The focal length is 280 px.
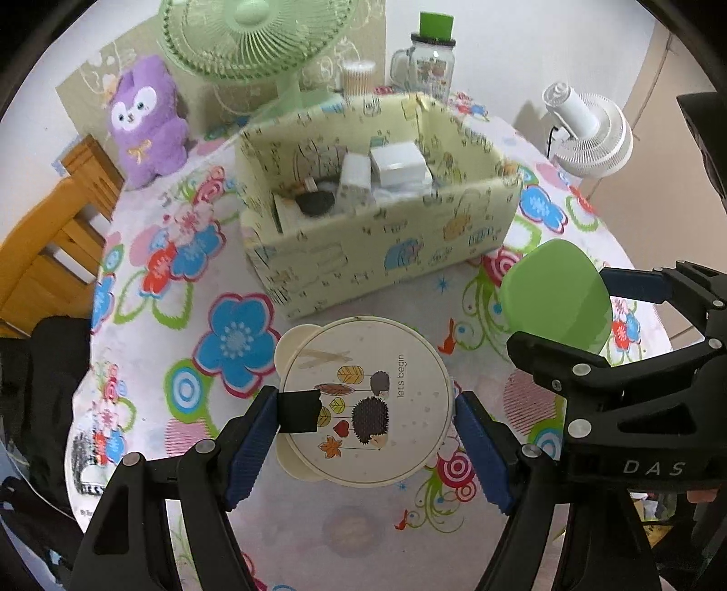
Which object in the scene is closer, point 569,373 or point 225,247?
point 569,373

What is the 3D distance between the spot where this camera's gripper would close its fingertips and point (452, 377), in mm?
102

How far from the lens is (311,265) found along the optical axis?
6.42 inches

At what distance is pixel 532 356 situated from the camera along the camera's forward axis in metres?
0.10

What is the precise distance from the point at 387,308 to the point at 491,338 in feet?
0.30

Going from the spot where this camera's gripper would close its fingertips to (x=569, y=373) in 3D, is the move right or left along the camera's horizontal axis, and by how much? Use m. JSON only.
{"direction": "right", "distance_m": 0.073}

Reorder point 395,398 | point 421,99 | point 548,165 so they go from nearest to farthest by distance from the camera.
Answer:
point 395,398 → point 421,99 → point 548,165

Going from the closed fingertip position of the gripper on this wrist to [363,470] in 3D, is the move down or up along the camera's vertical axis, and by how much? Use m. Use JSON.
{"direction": "down", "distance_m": 0.027}

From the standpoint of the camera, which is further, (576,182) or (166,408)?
(576,182)

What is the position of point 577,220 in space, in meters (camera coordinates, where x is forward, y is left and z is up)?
(0.277, -0.282, 0.129)

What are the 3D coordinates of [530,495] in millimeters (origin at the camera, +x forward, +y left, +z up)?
(51, -42, -46)

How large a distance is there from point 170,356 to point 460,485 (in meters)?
0.27

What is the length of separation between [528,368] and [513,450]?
1.83 inches

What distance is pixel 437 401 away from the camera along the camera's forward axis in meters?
0.11

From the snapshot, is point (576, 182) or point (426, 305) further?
point (576, 182)

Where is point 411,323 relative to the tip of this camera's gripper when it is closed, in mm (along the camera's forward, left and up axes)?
(93, -37, 30)

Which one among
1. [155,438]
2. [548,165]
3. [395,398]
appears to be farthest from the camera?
[548,165]

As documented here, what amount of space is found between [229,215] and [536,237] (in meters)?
0.35

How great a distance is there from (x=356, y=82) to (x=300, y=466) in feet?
1.69

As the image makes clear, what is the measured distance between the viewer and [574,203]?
29.1cm

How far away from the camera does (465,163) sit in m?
0.21

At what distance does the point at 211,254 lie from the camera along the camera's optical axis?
0.25m

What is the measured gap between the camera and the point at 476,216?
0.571 feet

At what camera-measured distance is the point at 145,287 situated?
0.24 meters

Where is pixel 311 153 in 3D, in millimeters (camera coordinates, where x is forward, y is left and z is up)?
(231, 52, 156)

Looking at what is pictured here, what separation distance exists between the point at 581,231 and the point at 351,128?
304 millimetres

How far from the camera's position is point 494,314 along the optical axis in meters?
0.23
